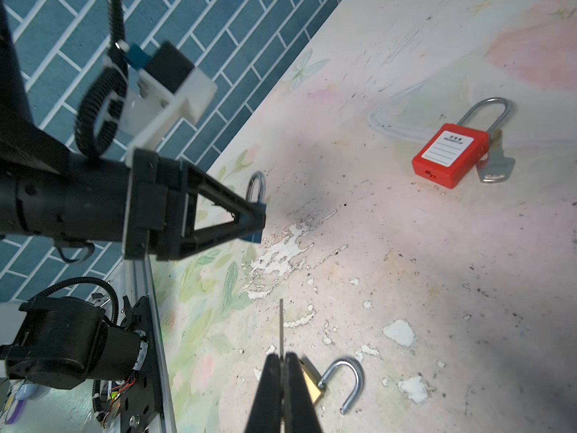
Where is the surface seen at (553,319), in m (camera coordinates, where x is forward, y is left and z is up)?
(0.152, -0.161, -0.059)

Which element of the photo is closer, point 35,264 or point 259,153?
point 259,153

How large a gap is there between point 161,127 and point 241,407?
0.25 m

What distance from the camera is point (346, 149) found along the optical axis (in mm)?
326

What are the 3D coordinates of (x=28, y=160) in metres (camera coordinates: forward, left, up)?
(0.133, 0.147, 0.030)

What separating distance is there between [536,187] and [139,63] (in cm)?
30.5

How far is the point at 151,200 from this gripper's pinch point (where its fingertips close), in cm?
11.6

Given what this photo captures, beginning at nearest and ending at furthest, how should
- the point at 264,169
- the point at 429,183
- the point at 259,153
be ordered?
the point at 429,183, the point at 264,169, the point at 259,153

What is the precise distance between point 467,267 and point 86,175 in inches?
10.79

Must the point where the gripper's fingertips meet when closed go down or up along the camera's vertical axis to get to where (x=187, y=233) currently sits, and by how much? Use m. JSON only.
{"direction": "up", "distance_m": 0.043}

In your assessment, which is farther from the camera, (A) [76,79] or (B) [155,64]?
(A) [76,79]

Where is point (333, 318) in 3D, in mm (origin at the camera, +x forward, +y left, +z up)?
(227, -41, -90)

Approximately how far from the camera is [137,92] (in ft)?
0.60

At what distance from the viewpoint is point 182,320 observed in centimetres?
34.9

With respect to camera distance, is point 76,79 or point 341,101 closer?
point 341,101

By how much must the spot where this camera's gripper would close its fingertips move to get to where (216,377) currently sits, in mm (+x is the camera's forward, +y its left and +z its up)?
(176, 78, -117)

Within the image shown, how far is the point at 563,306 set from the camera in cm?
15.3

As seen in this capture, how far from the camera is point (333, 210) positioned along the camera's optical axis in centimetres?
28.8

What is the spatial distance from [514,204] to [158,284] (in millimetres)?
497

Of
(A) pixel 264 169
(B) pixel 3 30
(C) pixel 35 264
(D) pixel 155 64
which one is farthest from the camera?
(C) pixel 35 264

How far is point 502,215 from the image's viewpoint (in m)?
0.19

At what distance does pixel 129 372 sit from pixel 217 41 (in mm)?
586

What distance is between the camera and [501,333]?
0.16 m

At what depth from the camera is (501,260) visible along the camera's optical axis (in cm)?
18.1

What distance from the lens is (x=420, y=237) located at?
0.721 feet

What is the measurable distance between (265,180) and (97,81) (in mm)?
258

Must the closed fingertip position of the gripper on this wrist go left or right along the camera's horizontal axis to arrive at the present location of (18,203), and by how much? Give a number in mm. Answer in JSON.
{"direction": "left", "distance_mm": 152}
